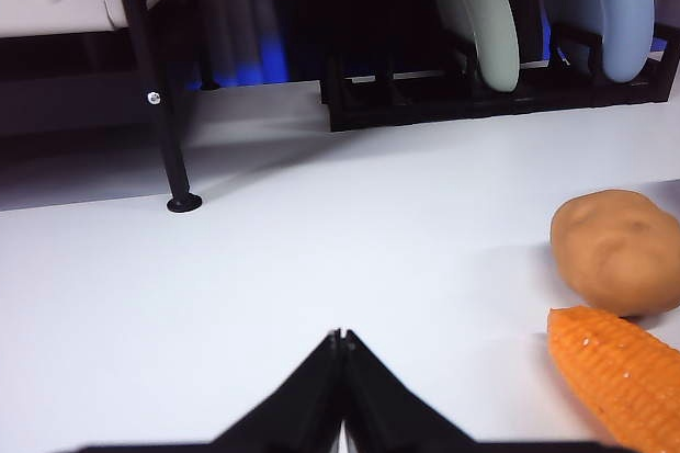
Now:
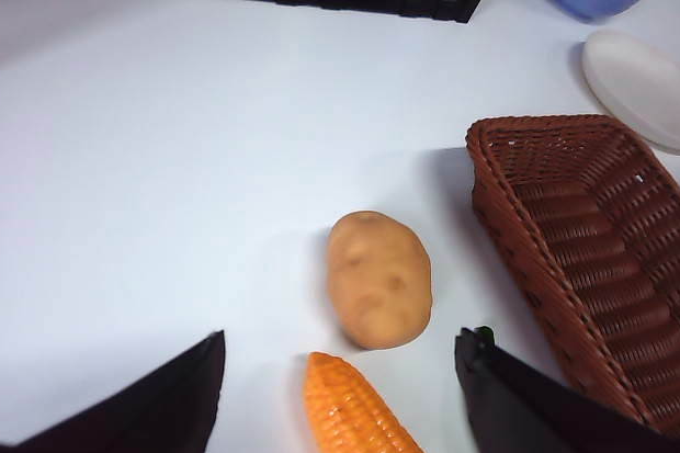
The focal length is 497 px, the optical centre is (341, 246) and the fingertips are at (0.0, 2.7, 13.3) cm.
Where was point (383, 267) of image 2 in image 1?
[616, 214]
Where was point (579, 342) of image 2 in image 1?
out of view
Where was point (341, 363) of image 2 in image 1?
[588, 308]
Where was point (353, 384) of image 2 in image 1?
[607, 316]
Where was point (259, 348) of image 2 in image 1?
[491, 328]
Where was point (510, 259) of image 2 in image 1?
out of view
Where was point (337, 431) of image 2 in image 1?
[597, 356]
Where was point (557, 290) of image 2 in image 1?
out of view
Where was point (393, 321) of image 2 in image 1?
[643, 260]
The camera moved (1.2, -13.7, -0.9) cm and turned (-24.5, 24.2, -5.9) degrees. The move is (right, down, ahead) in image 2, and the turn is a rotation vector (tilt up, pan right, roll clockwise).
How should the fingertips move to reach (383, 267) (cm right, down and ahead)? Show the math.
Same point in image 1: (616, 214)
Lens distortion: small
Without the rotation = (616, 214) rotated by (24.5, -24.2, 5.9) degrees = (408, 17)
Shift in y = 17 - 267 = -250 px
Pixels from centre = 17 - 246 = -229 px
Depth = (focal length * move down - pixels from centre * move ahead) / shift = (497 * (-13.7) - (-229) * (-0.9)) / (-250) = (-6808.9 - 206.1) / (-250) = -7015 / (-250) = 28.1 cm
Right of the camera = (x - centre x) * depth / focal length = (383 - 341) * 28.1 / 497 = 2.4 cm
Down from the camera = (y - centre y) * depth / focal length = (267 - 246) * 28.1 / 497 = 1.2 cm
Offset = (right, down, depth) - fingertips = (2.4, 1.2, 28.1) - (0.0, 2.7, 13.3) = (2.4, -1.5, 14.8) cm
Between the fingers? no
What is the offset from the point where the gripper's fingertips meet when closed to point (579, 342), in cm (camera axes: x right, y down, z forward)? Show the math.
Same point in image 1: out of view, so can't triangulate
Estimated depth ~ 29.3 cm
Right of the camera = (x - centre x) * depth / focal length = (579 - 341) * 29.3 / 497 = 14.0 cm
Down from the camera = (y - centre y) * depth / focal length = (342 - 246) * 29.3 / 497 = 5.7 cm
Offset = (right, down, depth) - fingertips = (14.0, 5.7, 29.3) - (0.0, 2.7, 13.3) = (14.0, 3.0, 16.0) cm
Between the fingers? no
